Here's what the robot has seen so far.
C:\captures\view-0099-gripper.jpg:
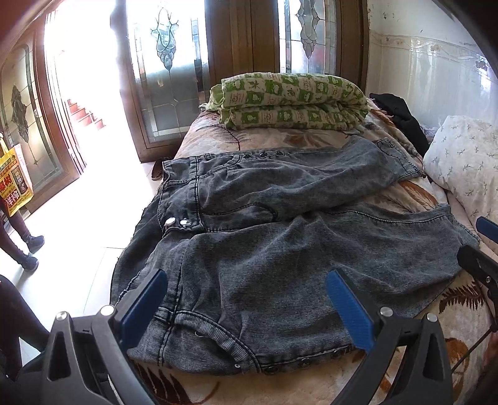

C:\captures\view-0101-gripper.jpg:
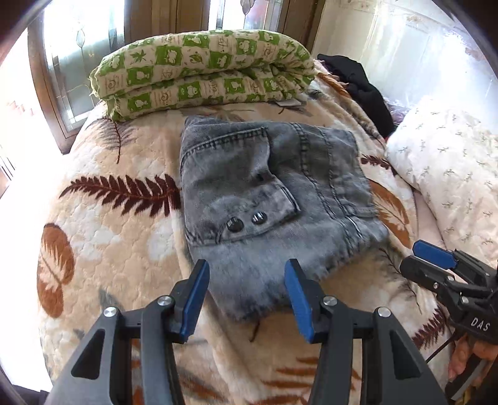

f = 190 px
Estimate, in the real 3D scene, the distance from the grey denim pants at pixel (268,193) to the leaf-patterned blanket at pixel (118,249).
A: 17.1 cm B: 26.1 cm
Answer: A
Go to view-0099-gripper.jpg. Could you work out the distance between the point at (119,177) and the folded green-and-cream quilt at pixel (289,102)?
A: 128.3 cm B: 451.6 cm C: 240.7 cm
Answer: A
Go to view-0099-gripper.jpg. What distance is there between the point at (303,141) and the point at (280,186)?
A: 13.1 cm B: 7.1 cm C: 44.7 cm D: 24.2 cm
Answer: D
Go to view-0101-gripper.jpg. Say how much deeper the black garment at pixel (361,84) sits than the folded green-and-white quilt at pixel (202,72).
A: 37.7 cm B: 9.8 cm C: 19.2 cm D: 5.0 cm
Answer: B
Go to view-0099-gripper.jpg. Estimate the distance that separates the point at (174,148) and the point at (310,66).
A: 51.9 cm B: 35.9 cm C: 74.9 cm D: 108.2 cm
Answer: D
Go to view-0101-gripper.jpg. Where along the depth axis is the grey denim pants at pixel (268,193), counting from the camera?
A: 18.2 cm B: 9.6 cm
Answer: A
